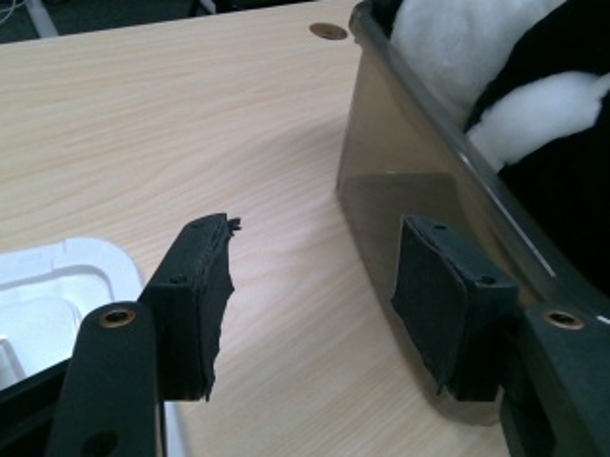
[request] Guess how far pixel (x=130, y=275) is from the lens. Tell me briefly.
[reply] It's about 231 millimeters away.
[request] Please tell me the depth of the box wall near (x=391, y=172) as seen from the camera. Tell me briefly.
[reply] Close to 230 millimeters.
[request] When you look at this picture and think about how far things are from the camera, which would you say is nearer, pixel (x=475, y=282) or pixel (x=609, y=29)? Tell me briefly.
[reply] Closer: pixel (x=475, y=282)
